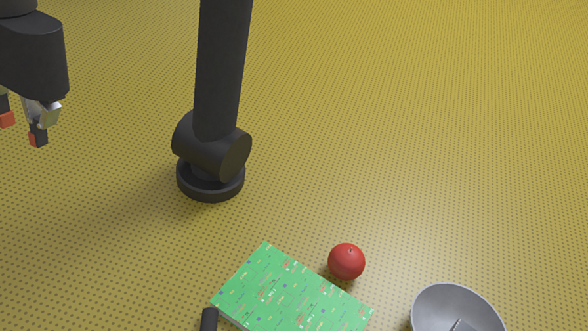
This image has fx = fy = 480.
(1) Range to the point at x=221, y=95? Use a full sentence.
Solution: The depth of the point at x=221, y=95 is 767 mm.
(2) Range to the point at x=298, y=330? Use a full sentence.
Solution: The depth of the point at x=298, y=330 is 726 mm.
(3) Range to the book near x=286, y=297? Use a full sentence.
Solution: The depth of the book near x=286, y=297 is 762 mm.
